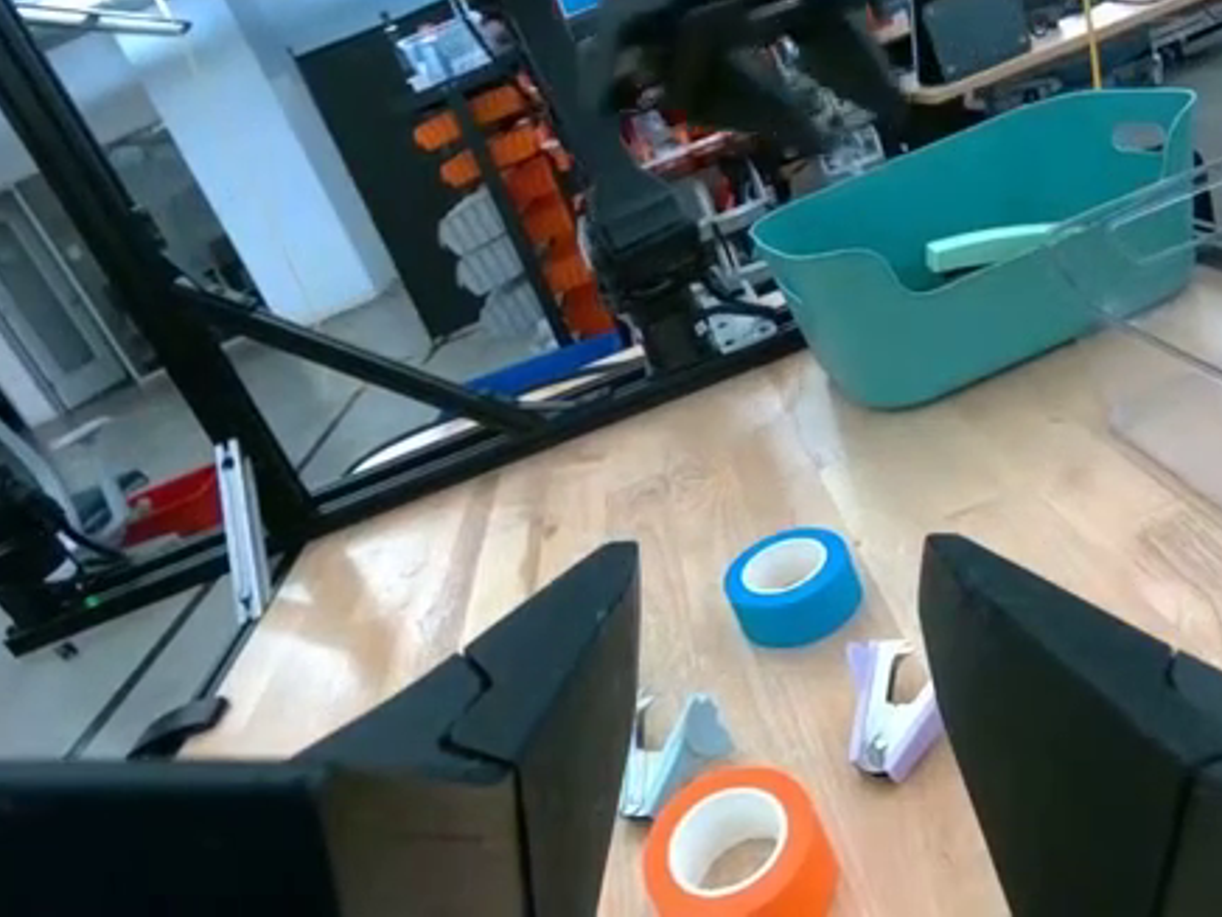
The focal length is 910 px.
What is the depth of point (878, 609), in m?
0.424
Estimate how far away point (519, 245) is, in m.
2.826
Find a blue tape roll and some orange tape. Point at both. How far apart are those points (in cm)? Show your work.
Blue tape roll: pixel (788, 581), depth ≈ 45.4 cm
Orange tape: pixel (746, 803), depth ≈ 32.1 cm
Difference in the image plane ≈ 6.2 cm
Depth difference = 45.4 - 32.1 = 13.3 cm
Total distance = √(difference in the image plane² + depth difference²) = √(6.2² + 13.3²) = 14.7 cm
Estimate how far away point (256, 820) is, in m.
0.035
